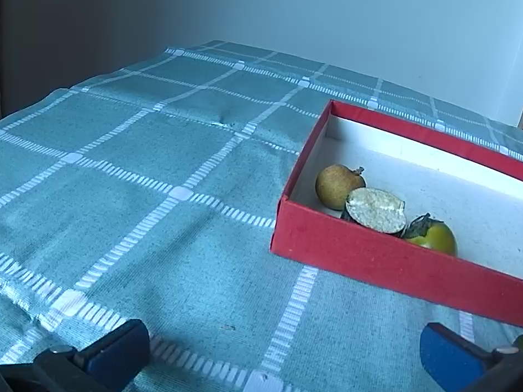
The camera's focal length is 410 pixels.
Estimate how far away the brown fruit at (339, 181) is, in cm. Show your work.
Real size ≈ 2.7 cm
Opposite edges: (320, 202), (350, 170)
Size in pixels = √((350 - 320)² + (202 - 170)²) = 44 px
Depth = focal length × real size / size in pixels = 410 × 2.7 / 44 = 25.2 cm
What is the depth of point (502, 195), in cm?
34.0
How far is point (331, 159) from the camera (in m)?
0.323
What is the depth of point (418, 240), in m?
0.202
